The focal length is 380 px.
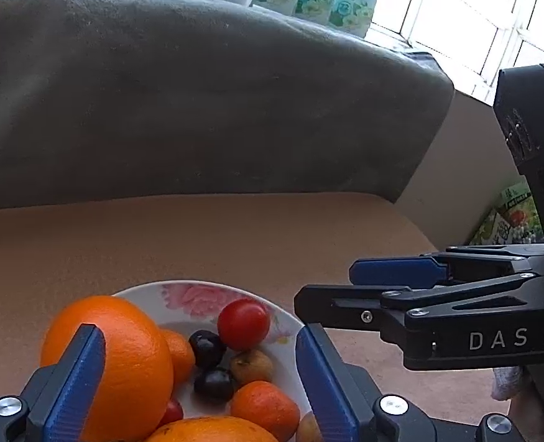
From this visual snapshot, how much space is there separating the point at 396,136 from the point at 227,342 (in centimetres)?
32.3

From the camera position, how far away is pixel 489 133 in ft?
1.785

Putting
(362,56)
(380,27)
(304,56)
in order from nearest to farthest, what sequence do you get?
(304,56), (362,56), (380,27)

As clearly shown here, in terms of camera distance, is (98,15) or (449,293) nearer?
(449,293)

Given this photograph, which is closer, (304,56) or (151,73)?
(151,73)

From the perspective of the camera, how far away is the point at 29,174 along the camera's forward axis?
0.240 meters

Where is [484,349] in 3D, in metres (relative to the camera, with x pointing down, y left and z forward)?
(0.041, -0.073, 0.109)

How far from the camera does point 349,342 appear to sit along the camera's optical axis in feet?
0.951

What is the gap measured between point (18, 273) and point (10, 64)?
5.94 inches

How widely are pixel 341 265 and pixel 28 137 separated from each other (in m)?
0.292

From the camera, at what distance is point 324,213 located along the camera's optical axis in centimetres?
41.7

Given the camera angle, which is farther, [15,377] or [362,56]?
[362,56]

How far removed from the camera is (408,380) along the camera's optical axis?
276 mm

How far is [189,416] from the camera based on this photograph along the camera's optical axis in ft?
0.655

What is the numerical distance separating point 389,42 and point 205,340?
1.351 metres

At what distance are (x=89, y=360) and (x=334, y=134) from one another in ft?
1.122

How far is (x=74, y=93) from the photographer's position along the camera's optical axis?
0.226 metres

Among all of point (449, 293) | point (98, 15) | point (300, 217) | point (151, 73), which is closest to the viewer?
point (449, 293)

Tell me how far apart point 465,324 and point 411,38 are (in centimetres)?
148.1

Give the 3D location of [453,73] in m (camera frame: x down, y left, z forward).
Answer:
(-0.674, -0.869, 1.546)

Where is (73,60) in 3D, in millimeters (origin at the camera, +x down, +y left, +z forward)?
(-109, 128, 214)

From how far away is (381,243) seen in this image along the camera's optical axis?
0.418m

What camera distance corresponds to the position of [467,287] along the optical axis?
125 millimetres
